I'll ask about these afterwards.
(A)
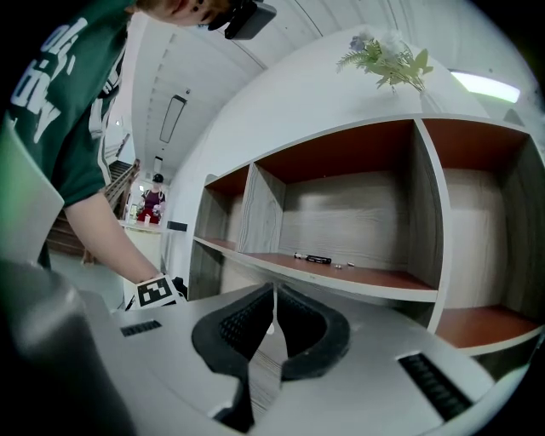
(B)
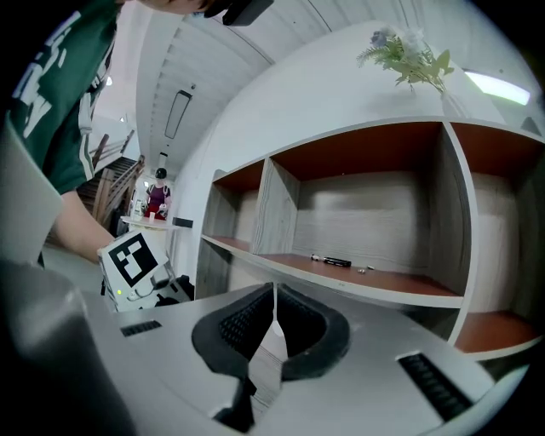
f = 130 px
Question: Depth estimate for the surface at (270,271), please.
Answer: ~375 mm

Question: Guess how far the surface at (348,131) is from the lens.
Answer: ~158 mm

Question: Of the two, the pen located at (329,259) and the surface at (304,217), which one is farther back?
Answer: the surface at (304,217)

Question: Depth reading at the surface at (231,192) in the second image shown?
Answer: ~548 mm

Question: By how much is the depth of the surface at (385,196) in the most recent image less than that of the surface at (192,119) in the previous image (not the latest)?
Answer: 1544 mm

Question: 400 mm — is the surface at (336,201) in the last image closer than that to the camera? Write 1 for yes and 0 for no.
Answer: 1

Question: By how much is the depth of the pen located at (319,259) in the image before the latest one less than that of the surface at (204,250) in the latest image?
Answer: 218 mm

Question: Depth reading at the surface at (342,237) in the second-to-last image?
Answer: ~261 mm

